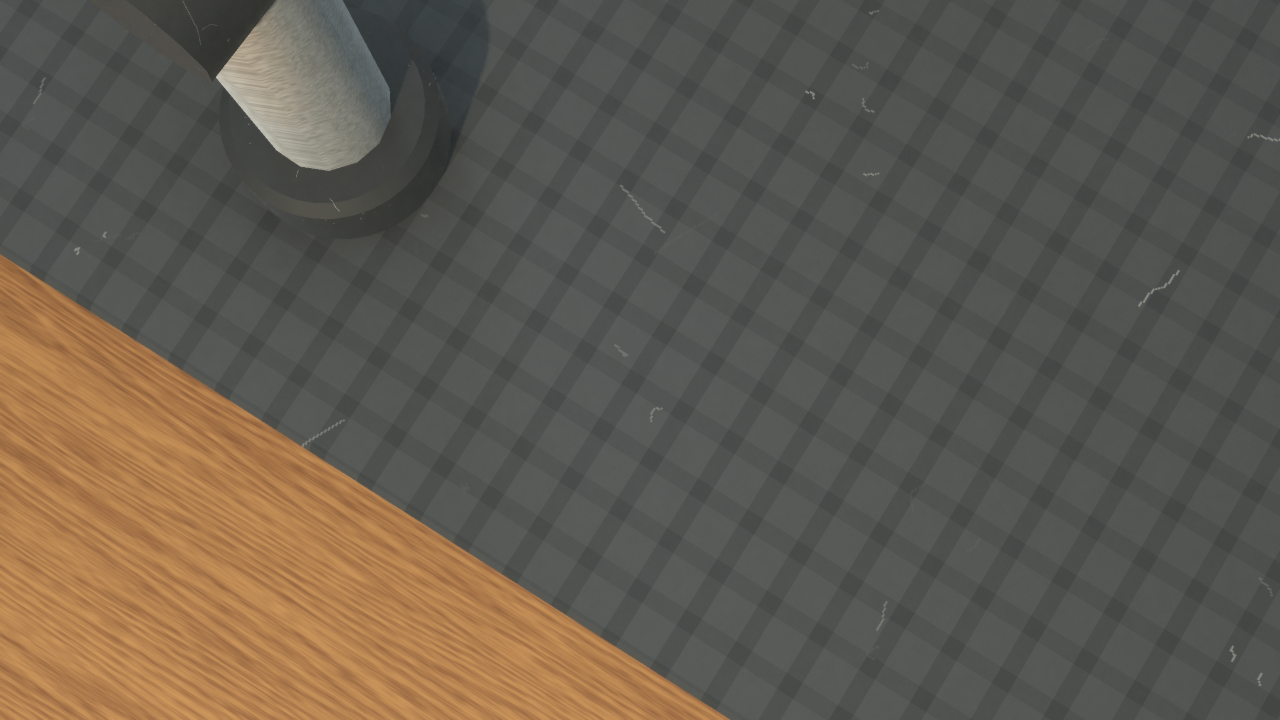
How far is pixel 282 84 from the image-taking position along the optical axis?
0.45 m

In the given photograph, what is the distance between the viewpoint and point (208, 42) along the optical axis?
373 mm

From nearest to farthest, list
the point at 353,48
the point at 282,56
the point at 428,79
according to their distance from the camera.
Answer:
the point at 282,56, the point at 353,48, the point at 428,79

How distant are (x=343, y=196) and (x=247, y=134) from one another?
0.04 meters

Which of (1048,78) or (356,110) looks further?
(1048,78)

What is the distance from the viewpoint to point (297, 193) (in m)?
0.53

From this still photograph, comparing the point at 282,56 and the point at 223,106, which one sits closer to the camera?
the point at 282,56

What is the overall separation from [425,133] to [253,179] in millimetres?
55

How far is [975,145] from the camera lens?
1.835ft

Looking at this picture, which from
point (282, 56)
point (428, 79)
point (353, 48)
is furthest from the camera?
point (428, 79)

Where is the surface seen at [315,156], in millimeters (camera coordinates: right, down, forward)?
(-98, -61, 511)

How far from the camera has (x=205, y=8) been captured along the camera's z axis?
367 mm

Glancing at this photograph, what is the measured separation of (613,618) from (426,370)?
10.0 cm

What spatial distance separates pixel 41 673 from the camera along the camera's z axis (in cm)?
115.1

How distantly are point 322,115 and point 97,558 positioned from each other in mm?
767

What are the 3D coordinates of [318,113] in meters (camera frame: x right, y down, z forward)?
(-0.090, -0.069, 0.476)

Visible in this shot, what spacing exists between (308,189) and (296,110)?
60 mm

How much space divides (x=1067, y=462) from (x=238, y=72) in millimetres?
282

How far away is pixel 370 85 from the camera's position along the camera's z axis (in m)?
0.50

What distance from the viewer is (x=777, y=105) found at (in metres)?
0.56

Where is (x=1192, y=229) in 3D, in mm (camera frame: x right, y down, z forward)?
(180, -42, 553)

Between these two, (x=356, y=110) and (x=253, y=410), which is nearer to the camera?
(x=356, y=110)

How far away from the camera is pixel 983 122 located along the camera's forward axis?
56.0cm
